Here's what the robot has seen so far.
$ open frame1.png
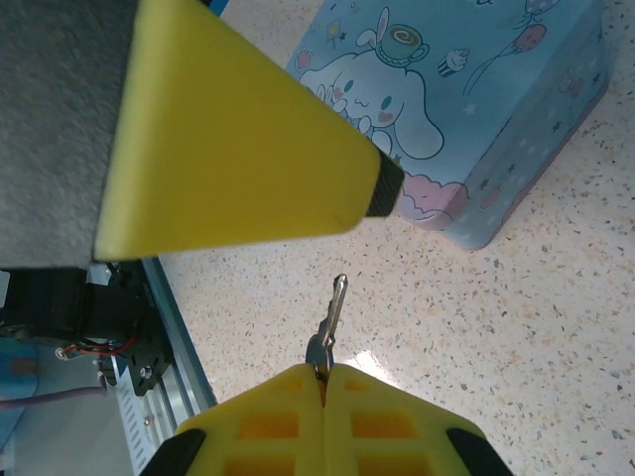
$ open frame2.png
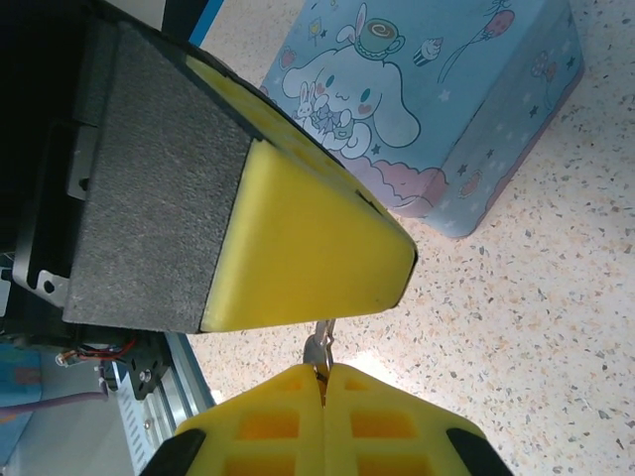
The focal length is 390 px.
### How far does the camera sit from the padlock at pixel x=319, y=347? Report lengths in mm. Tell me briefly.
Estimated at 95 millimeters.

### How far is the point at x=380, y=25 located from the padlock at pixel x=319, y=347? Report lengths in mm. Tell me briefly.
It's about 200 millimeters.

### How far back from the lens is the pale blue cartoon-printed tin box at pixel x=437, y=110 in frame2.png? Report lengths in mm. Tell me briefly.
Close to 184 millimeters.

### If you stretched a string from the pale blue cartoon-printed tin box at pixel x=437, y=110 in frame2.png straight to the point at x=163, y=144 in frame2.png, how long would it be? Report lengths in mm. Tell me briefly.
Approximately 152 millimeters.

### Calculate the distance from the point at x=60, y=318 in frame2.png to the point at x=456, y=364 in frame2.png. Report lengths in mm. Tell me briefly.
Somewhere around 386 millimeters.

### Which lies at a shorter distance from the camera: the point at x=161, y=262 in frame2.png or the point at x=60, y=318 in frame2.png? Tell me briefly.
The point at x=161, y=262 in frame2.png, it seems.

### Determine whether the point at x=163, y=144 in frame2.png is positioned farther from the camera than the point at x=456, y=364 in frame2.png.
No.

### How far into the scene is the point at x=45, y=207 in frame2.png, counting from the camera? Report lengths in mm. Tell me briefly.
Close to 85 millimeters.

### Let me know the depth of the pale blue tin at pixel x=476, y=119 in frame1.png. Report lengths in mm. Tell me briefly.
Maybe 177 millimeters.

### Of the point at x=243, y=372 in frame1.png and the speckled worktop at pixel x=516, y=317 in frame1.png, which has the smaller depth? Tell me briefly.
Going with the speckled worktop at pixel x=516, y=317 in frame1.png.

